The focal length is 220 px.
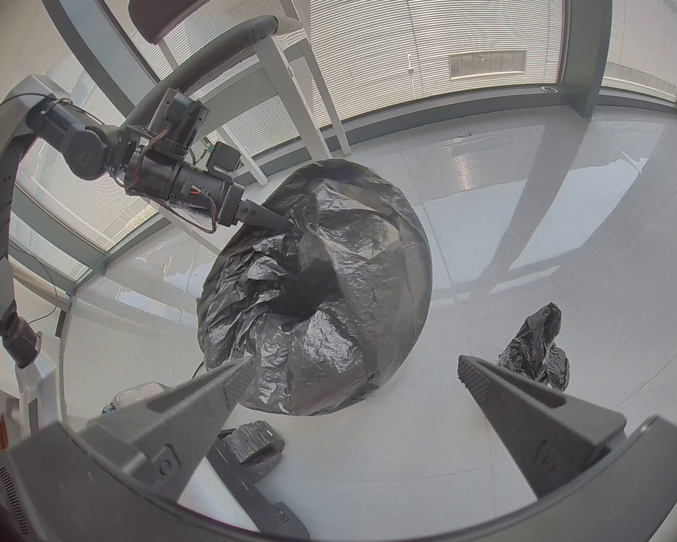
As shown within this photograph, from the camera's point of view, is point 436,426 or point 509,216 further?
point 509,216

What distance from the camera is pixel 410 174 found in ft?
1.78

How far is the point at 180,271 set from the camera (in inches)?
28.61

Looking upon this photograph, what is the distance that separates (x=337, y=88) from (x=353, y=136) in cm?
18.0

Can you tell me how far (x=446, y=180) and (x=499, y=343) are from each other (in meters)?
0.41

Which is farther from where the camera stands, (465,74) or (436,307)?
(465,74)

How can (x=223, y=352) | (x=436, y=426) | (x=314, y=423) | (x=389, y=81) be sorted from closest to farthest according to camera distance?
(x=223, y=352)
(x=436, y=426)
(x=314, y=423)
(x=389, y=81)

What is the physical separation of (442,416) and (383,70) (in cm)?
91.6

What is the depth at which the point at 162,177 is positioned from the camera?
0.18 metres

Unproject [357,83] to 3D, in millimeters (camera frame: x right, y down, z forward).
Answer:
(56, -615, 562)

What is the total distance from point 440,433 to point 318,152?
484 millimetres

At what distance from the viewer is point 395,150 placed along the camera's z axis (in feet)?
1.97

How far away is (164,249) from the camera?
2.796ft

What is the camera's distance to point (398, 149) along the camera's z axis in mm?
601

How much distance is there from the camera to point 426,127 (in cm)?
60.2

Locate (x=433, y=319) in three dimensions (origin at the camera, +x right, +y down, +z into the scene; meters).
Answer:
(0.174, 0.092, 0.377)

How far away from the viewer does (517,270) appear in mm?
344

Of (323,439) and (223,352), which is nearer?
(223,352)

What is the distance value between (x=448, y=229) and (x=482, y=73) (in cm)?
65.4

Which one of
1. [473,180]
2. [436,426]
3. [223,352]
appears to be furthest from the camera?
[473,180]

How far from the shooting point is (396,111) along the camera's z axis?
1.955 ft

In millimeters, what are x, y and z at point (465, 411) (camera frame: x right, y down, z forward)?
(205, 237, 290)

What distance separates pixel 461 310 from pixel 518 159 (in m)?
0.47
